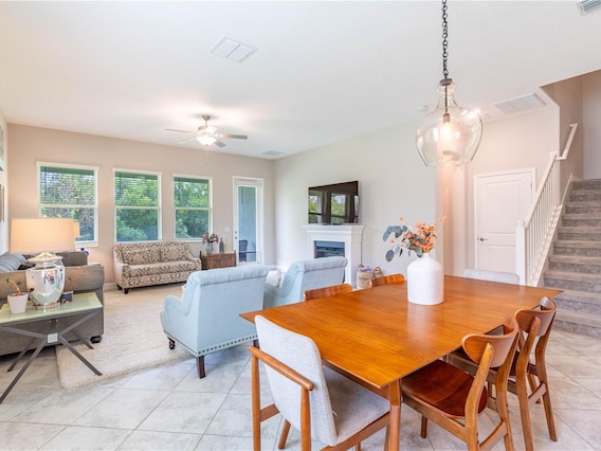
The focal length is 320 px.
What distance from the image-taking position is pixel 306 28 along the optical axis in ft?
8.64

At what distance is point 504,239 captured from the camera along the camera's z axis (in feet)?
16.8

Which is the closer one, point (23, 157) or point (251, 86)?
point (251, 86)

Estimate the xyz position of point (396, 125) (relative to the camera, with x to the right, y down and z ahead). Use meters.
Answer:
(1.57, -1.64, 5.29)

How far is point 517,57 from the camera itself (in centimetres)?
311

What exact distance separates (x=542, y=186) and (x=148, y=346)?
16.3 ft

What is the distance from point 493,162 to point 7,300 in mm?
6273

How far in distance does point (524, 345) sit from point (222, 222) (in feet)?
21.3

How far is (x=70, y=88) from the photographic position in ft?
12.4

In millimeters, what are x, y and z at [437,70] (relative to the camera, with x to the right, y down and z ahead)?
(1426, -1611, 3346)

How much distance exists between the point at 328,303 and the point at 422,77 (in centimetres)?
284

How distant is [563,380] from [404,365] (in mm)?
2245

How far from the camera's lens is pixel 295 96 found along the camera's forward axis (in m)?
4.09

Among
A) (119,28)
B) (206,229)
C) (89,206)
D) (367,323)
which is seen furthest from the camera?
(206,229)

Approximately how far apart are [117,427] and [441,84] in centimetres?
299

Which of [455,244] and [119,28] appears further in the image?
[455,244]

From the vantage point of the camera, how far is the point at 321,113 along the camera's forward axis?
4740mm

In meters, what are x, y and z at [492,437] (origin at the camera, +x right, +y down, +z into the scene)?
(0.83, 0.91, 1.38)

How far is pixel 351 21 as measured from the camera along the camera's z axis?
8.36 feet

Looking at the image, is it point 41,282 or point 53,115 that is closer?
point 41,282

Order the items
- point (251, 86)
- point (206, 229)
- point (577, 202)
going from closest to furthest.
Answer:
point (251, 86) → point (577, 202) → point (206, 229)

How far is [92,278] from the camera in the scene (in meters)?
3.30

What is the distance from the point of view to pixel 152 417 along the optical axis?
2088 mm
